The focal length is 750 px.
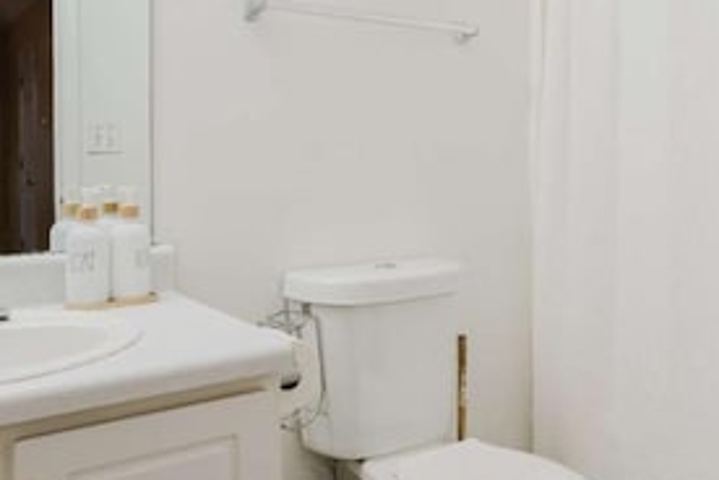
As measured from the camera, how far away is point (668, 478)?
185cm

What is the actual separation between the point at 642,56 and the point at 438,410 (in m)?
1.00

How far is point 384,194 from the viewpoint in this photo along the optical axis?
75.2 inches

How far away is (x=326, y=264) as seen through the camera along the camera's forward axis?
1.83 m

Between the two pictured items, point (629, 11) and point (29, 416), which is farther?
point (629, 11)

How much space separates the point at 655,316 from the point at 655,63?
0.63 meters

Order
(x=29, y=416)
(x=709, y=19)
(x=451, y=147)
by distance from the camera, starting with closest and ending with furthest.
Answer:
(x=29, y=416)
(x=709, y=19)
(x=451, y=147)

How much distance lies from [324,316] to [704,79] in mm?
1037

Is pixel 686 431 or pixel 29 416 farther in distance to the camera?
pixel 686 431

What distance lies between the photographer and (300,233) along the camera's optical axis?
1.80m

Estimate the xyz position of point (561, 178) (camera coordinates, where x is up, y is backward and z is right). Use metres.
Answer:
(0.18, -2.07, 0.57)

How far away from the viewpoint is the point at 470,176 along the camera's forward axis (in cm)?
206

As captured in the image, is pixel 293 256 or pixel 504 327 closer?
pixel 293 256

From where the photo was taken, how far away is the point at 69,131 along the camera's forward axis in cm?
154

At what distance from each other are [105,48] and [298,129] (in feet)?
1.47

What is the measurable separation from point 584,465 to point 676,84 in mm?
1042

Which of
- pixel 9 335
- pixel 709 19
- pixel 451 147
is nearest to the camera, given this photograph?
pixel 9 335

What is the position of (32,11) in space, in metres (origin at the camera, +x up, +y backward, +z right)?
(0.45, -1.50, -0.63)

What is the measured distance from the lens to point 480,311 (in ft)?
6.96

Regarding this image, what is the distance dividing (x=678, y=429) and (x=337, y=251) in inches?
36.6

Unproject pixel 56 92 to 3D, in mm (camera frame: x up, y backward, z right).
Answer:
(295, -1520, -586)

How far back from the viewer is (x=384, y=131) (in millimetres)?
1894

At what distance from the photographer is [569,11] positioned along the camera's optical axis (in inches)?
78.7
